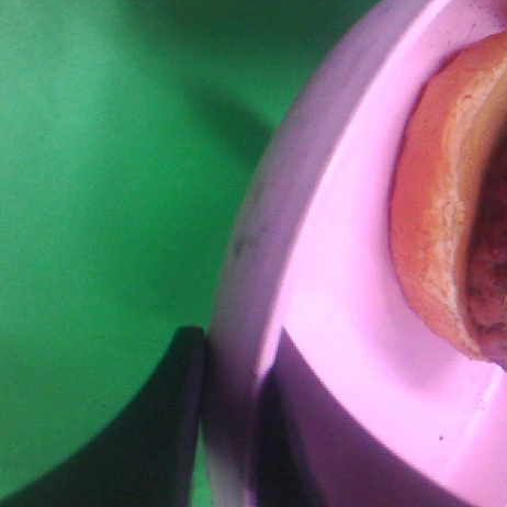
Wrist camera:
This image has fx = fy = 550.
### Horizontally in the photo, is the path from the burger at (485, 218) to the pink plate at (353, 101) to the right or to the left?
left

### Which vertical direction, in this photo, should the gripper move to put distance between itself and the pink plate at (353, 101)?
down

### The burger at (485, 218) is the goal; which way does the pink plate at (353, 101) move relative to the camera: farther or closer?
farther

### To be placed on the burger at (485, 218), does the pink plate at (353, 101) have to go down or up in the frame?
down

